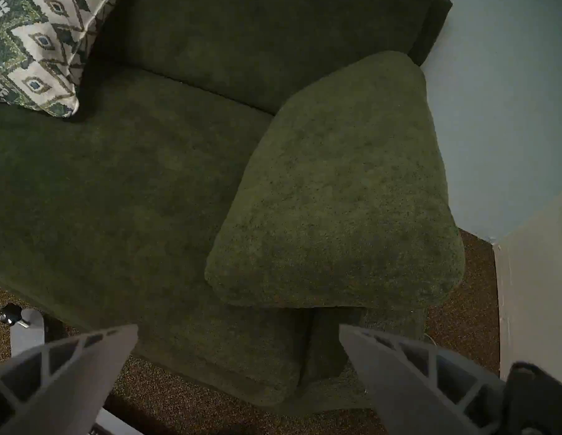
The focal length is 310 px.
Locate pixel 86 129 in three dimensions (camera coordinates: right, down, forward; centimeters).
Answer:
(-37.8, -18.1, 54.5)

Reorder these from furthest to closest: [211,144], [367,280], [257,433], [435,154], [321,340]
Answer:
1. [257,433]
2. [211,144]
3. [321,340]
4. [435,154]
5. [367,280]

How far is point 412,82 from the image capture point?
471mm

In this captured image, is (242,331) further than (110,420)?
No

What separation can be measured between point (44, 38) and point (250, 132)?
0.435m

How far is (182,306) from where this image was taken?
412 millimetres

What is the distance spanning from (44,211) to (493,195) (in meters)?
1.527

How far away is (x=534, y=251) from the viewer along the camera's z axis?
1198mm

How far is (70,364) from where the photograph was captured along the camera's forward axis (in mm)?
63

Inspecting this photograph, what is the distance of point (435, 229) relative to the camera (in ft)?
0.912

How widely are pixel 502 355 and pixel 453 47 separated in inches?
45.65

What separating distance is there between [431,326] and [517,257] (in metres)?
0.548

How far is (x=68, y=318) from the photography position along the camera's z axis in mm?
429

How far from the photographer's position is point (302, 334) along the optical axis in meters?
0.436

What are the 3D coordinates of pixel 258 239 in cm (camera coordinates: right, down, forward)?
(-2.5, 2.4, 34.7)

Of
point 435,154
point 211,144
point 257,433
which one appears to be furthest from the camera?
point 257,433

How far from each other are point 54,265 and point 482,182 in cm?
145.6

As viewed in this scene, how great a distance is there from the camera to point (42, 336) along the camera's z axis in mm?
667

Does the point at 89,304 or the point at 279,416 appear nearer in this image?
the point at 89,304

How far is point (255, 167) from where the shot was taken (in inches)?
18.43

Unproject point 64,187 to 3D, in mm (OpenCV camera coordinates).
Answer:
(-366, -58, 463)

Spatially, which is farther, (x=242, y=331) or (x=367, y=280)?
(x=242, y=331)

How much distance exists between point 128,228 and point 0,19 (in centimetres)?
47.6
